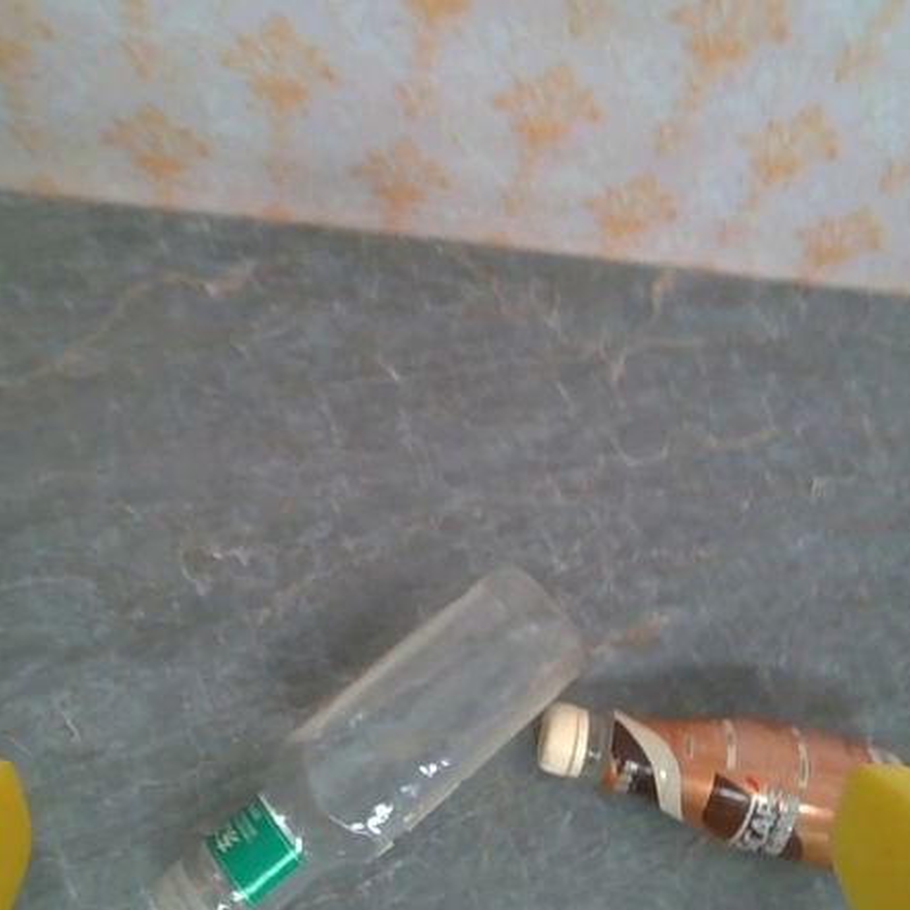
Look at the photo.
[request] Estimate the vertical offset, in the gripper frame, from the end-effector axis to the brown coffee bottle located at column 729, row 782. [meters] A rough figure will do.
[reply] Shift 0.19 meters down.
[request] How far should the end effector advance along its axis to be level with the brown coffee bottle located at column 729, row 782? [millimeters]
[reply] Around 197 millimeters to go.
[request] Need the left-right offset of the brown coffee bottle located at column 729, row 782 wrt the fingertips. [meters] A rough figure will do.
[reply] Just about 0.13 meters to the right.
